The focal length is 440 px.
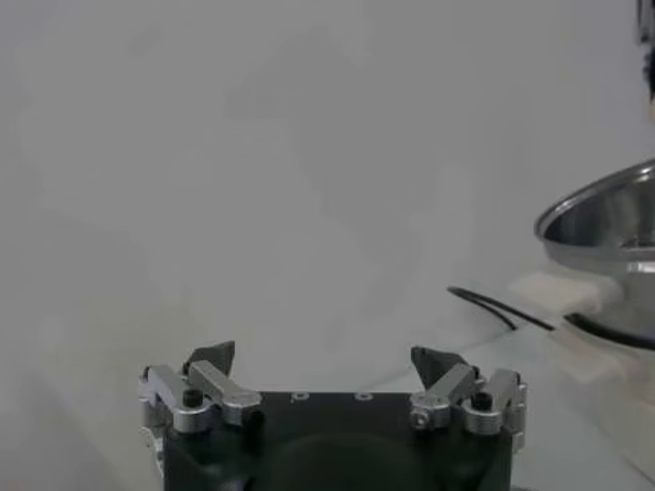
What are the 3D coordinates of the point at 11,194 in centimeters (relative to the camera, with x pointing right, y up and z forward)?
(-43.6, 7.1, 57.5)

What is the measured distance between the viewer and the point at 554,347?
1.255 feet

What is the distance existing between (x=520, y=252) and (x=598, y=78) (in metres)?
0.274

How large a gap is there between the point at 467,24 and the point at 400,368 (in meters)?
0.512

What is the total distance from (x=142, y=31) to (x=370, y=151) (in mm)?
350

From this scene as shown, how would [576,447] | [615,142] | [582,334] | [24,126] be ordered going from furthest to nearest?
[615,142] > [24,126] > [576,447] > [582,334]

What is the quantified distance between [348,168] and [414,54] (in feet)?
0.599

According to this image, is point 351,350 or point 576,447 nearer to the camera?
point 576,447

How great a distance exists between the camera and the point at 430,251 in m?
0.666

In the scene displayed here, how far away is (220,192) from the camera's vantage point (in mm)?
612

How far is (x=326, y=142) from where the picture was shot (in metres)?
0.621

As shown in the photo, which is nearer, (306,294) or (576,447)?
(576,447)

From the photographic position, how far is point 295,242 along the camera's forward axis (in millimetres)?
636

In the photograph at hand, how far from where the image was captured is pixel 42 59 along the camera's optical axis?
560 millimetres

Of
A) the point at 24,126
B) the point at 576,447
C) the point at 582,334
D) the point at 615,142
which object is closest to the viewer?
the point at 582,334

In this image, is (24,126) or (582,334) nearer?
(582,334)

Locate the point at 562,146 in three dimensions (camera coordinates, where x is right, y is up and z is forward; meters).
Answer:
(0.346, 0.147, 0.668)

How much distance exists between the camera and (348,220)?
0.642 meters

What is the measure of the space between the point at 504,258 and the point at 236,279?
0.406m

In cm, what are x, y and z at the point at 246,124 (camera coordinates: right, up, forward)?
(-11.4, 16.7, 60.4)

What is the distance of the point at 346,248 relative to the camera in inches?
25.49

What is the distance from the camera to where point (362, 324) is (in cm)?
67.0

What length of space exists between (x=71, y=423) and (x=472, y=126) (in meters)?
0.737
